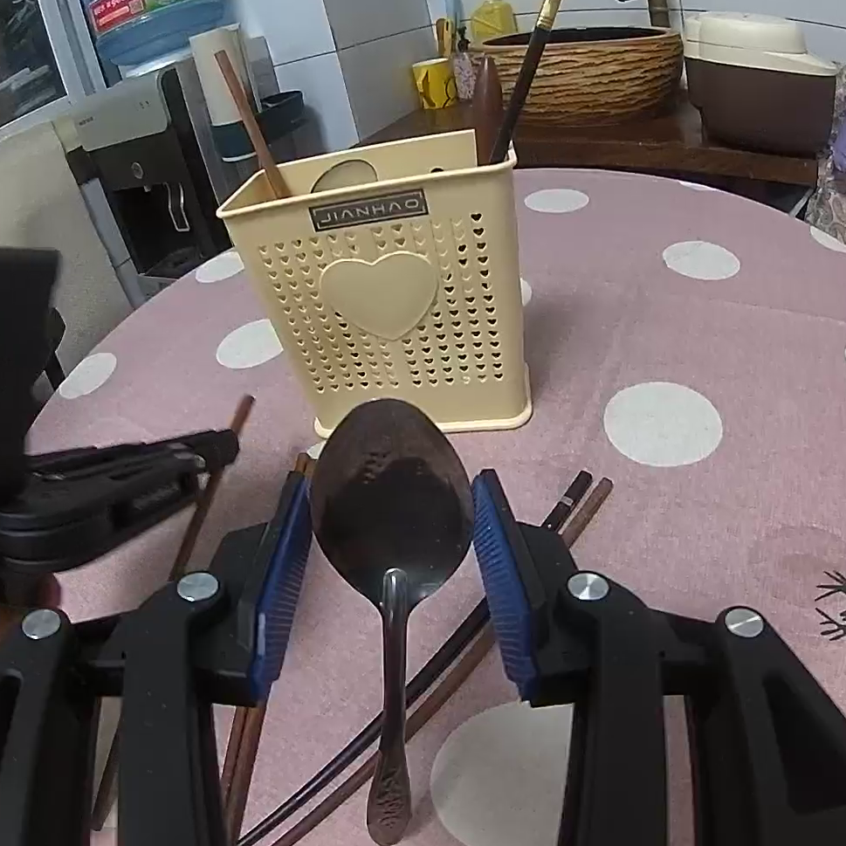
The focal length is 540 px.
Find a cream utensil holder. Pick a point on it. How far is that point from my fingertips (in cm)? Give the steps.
Where the fingertips would meet: pixel (396, 497), depth ~ 12.9 cm
Cream utensil holder: pixel (388, 284), depth ~ 25.3 cm
Forward = object depth - fingertip depth = 25.3 - 12.9 = 12.4 cm
Right of the fingertips ~ -0.3 cm
Down from the fingertips ~ -6.8 cm
Total distance = sqrt(forward**2 + right**2 + down**2) = sqrt(12.4**2 + (-0.3)**2 + (-6.8)**2) = 14.1 cm
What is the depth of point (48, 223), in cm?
90.7
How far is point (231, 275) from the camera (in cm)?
56.4
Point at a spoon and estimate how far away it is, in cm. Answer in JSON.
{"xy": [392, 500], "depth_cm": 10.7}
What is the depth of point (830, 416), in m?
0.237
